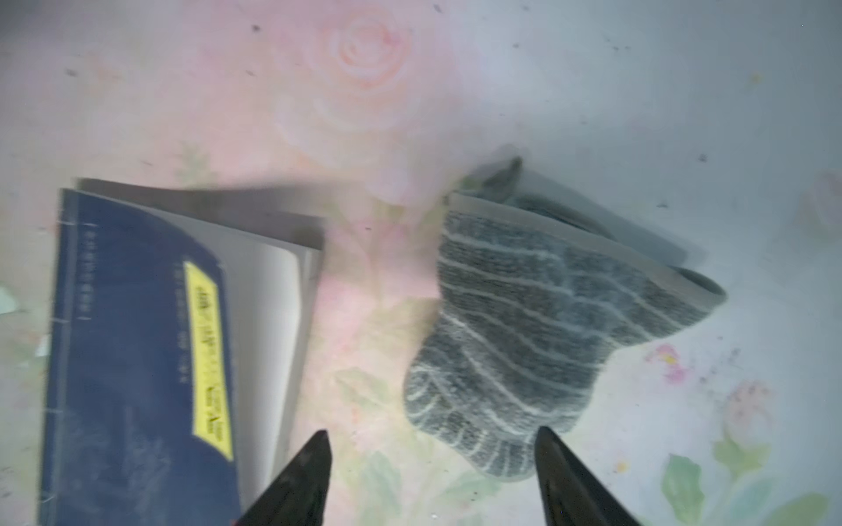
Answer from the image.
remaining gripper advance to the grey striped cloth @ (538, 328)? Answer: 4 cm.
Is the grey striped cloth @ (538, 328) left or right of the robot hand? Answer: Right.
